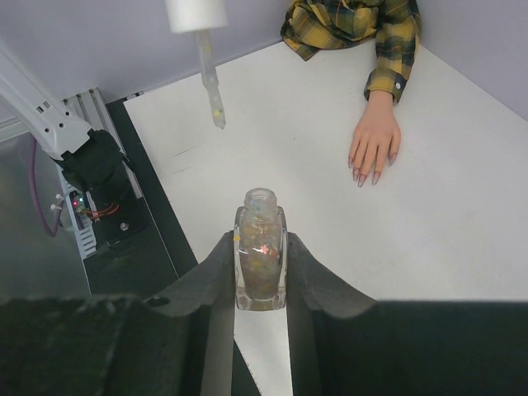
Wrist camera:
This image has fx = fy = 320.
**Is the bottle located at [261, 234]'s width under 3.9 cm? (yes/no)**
yes

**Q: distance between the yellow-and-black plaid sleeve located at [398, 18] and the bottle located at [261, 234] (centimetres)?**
81.8

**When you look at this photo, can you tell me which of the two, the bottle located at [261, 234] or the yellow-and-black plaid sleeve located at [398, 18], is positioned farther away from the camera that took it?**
yellow-and-black plaid sleeve

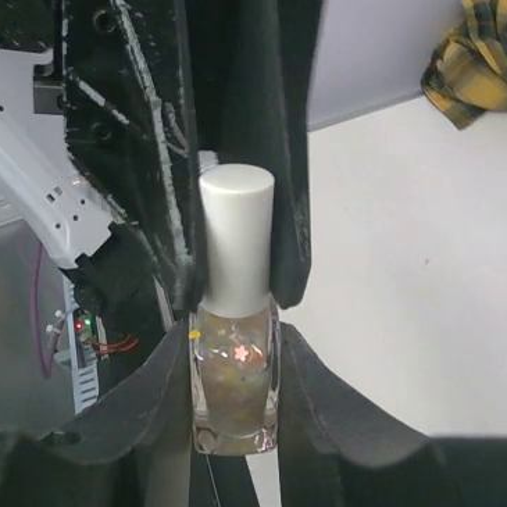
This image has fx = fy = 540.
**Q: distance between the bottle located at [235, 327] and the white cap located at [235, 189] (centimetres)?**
3.1

